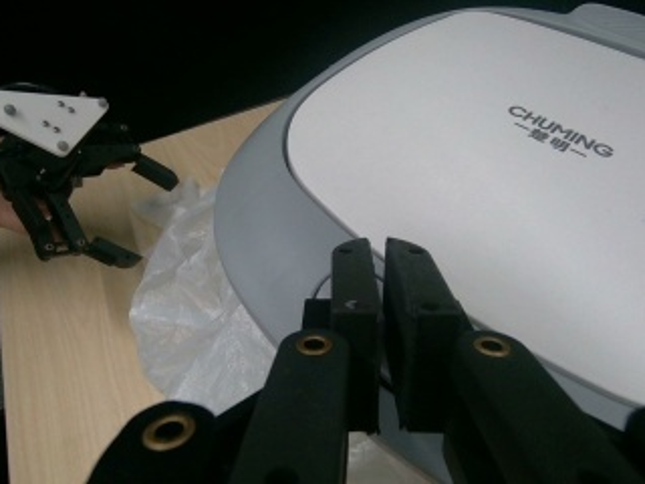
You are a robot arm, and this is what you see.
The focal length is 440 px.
### From where this photo was taken, how far away is the bin lid seen at 551,202? Tell me briefly.
I'd say 132 millimetres.

### Of pixel 57,442 and pixel 541,73, which sits deeper in the scene? Tell me briefly.
The farther one is pixel 57,442.

### Estimate the camera's range to pixel 186,345. Tell me briefly.
142 millimetres or so.

### Ranking pixel 466,35 and pixel 61,341 by distance from the camera, which comes out farther? Tell me briefly.
Pixel 61,341 lies farther out.

### Estimate the distance between the camera and pixel 125,176. Tell me briefly.
Looks like 505 millimetres.

### what depth is pixel 25,444 at
Tell me briefly.
337 millimetres.

### Measure how far pixel 61,341 and the bin lid seen at 551,202 are from each other. Tell me briefly.
It's about 405 millimetres.

